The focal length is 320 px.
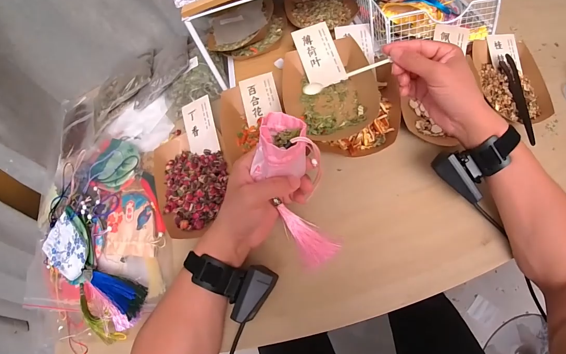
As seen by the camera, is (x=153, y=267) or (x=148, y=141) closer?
(x=153, y=267)

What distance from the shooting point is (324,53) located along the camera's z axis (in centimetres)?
44.3

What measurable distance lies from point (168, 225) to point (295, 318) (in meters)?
0.20

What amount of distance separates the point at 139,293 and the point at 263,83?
356mm

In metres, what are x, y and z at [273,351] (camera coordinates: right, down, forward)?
(-0.024, 0.336, 0.550)

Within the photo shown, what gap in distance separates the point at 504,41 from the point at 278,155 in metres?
0.44

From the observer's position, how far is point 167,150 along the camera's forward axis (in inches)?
18.63

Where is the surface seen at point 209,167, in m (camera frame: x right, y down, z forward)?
(-0.102, -0.013, 0.438)

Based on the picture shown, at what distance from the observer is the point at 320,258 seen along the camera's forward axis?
372mm

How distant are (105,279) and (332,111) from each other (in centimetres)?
39.3

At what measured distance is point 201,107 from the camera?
0.46 meters

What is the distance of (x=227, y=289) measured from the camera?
13.43 inches

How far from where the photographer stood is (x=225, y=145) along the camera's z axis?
1.474 feet

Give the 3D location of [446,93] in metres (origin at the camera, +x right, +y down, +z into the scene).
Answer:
(0.162, -0.083, 0.281)

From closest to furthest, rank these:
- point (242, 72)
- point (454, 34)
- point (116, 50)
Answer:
1. point (454, 34)
2. point (242, 72)
3. point (116, 50)

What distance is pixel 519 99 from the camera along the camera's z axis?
1.164ft

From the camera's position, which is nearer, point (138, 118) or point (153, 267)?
point (153, 267)

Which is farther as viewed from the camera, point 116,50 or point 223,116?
point 116,50

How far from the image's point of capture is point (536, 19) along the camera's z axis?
44.4 centimetres

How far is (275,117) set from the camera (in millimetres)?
347

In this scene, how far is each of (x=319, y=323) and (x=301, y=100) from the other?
0.975 ft

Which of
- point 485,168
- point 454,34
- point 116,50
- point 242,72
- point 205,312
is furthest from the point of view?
point 116,50

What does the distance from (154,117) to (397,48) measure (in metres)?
0.42
